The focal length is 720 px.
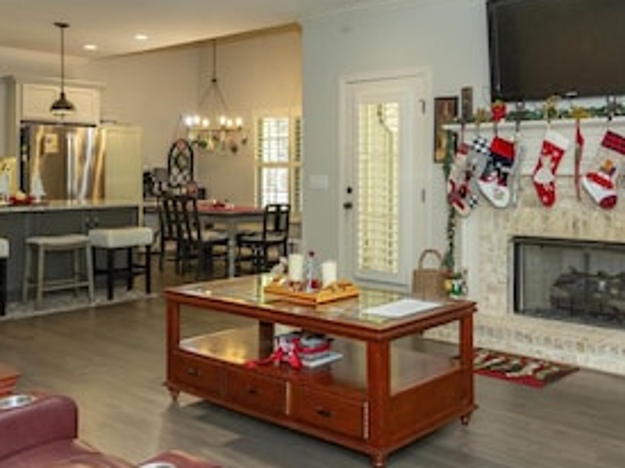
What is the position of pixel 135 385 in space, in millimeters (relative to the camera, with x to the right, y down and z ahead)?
(-1025, 886, 4611)

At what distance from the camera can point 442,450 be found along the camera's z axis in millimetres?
3391

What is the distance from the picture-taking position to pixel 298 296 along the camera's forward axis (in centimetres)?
379

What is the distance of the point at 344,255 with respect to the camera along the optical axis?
6.65 metres

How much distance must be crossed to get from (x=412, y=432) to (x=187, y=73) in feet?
29.7

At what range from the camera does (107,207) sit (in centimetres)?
775

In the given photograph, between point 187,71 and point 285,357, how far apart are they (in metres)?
8.38

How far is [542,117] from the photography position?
16.2 feet

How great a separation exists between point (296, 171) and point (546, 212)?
5.71 meters

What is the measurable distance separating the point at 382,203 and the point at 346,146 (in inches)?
26.4

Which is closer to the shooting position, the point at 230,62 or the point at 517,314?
the point at 517,314

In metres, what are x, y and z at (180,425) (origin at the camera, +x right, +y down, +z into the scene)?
(-0.64, 0.96, 3.89)

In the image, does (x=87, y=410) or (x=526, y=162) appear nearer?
(x=87, y=410)

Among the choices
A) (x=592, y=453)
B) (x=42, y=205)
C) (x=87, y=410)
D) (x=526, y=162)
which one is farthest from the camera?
(x=42, y=205)

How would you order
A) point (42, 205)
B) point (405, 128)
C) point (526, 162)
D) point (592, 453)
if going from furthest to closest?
point (42, 205)
point (405, 128)
point (526, 162)
point (592, 453)

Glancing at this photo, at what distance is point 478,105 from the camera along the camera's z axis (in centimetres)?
546

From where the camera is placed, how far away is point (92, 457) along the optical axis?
218cm

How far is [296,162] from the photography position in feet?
33.9

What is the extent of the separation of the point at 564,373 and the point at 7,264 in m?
5.28

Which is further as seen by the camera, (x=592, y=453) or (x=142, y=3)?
(x=142, y=3)

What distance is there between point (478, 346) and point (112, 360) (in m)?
2.53

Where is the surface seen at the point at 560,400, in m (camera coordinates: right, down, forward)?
(1.40, 0.94, 3.99)

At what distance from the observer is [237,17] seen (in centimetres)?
696
